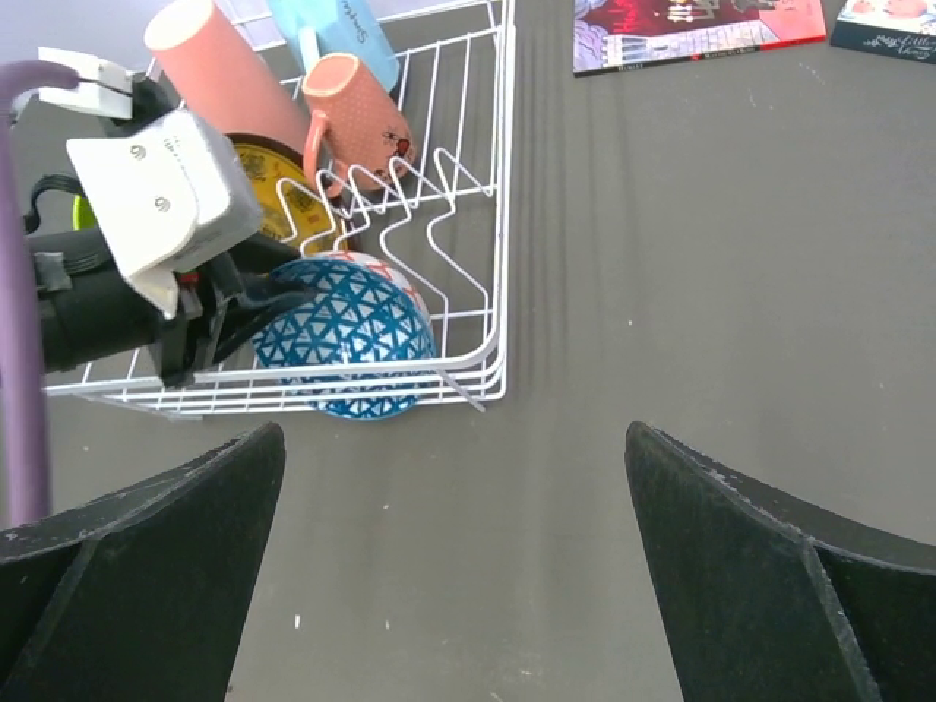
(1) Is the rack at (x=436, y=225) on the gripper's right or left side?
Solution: Hmm, left.
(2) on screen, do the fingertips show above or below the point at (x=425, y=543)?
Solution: In the photo, the fingertips are above the point at (x=425, y=543).
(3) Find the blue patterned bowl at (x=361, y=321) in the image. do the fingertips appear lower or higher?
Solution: In the image, the fingertips appear lower than the blue patterned bowl at (x=361, y=321).
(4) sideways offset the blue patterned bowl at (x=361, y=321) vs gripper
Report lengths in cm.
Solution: It's 7 cm to the left.
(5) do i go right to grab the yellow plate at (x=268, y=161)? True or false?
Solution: False
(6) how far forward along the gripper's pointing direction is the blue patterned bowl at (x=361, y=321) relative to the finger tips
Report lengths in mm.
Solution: Approx. 181 mm.
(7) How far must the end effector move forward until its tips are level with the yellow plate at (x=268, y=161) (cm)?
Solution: 31 cm ahead.
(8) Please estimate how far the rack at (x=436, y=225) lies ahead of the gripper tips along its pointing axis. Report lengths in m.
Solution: 0.30 m or so.
